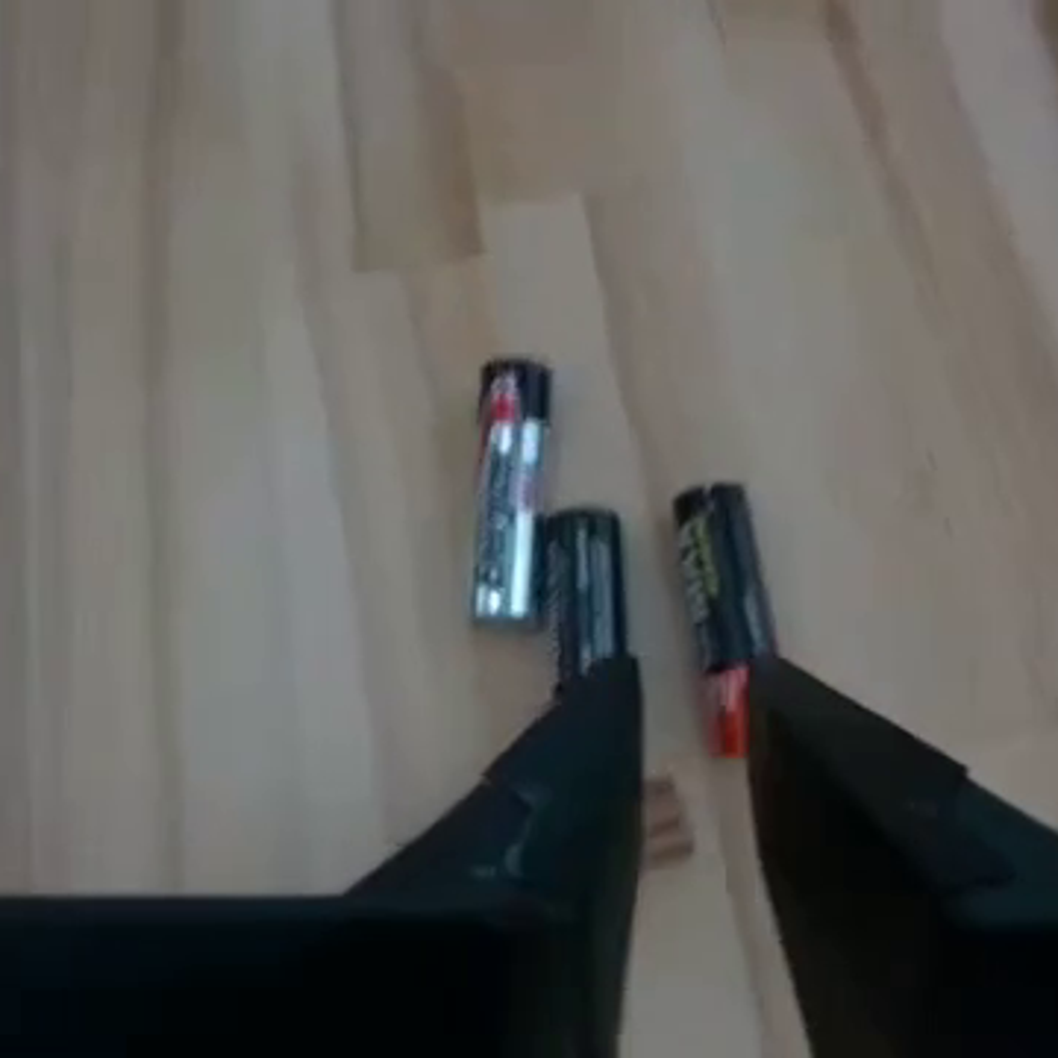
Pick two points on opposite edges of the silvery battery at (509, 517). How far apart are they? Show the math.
Physical span ≈ 4.9 cm
Endpoints: (504, 623), (517, 359)
Span in the image = √((517 − 504)² + (623 − 359)²) = 264 px
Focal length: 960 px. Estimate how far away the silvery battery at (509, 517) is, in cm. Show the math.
Depth = focal length × physical span ÷ span in the image = 960 × 4.9 ÷ 264 = 17.8 cm
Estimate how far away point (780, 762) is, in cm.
8.6
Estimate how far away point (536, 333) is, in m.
0.19
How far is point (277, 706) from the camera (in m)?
0.17
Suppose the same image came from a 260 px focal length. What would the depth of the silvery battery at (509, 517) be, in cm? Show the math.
Depth = focal length × physical span ÷ span in the image = 260 × 4.9 ÷ 264 = 4.8 cm
